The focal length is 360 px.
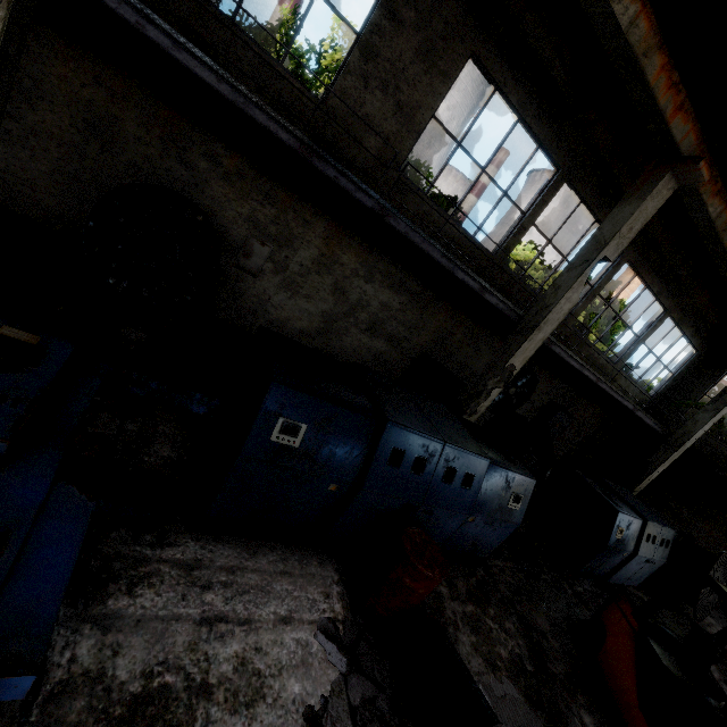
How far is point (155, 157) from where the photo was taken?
664 cm

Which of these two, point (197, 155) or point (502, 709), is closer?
point (502, 709)

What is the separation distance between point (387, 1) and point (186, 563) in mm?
9252

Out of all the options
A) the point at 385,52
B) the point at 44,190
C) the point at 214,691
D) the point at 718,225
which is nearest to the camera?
the point at 214,691

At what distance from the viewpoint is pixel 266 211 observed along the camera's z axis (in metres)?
7.67

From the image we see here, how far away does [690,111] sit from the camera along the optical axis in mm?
6219

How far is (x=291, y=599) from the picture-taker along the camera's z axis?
3.82 metres

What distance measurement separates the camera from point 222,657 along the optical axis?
3.03 m

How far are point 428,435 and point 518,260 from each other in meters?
17.3

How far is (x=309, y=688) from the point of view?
322 centimetres

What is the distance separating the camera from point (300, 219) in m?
7.96

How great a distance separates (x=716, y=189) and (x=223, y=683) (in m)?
11.1

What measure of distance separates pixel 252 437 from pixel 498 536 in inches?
191

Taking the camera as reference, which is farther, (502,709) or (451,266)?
(451,266)

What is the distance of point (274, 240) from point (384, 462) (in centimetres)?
576

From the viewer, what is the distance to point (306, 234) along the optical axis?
26.8 ft

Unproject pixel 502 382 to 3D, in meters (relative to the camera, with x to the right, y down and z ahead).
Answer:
(3.18, 0.43, 8.31)

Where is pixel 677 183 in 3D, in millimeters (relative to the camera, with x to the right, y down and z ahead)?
(5964, -3419, 6902)

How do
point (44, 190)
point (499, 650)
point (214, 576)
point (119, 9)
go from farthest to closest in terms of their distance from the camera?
point (44, 190)
point (499, 650)
point (119, 9)
point (214, 576)

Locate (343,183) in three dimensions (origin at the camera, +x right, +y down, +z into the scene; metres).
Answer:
(-0.31, -2.79, 5.64)

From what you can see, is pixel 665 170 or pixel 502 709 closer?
pixel 502 709

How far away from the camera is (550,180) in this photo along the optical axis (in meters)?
9.45

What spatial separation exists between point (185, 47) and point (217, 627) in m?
6.23
